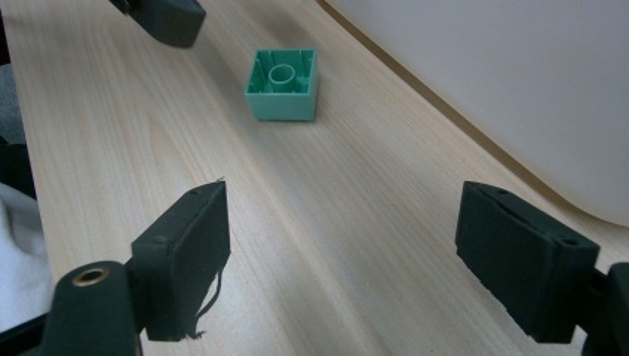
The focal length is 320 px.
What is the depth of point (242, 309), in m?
0.128
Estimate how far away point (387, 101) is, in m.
0.171
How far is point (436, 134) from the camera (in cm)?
15.8
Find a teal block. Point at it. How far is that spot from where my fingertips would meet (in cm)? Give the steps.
Where the fingertips would meet: at (339, 196), depth ≈ 11.2 cm
Teal block: at (282, 85), depth ≈ 15.7 cm
Forward = object depth − fingertip depth = 15.7 − 11.2 = 4.5 cm
Right of the fingertips ≈ -2.4 cm
Down from the fingertips ≈ -5.2 cm
Total distance = √(forward² + right² + down²) = √(4.5² + (-2.4)² + (-5.2)²) = 7.3 cm
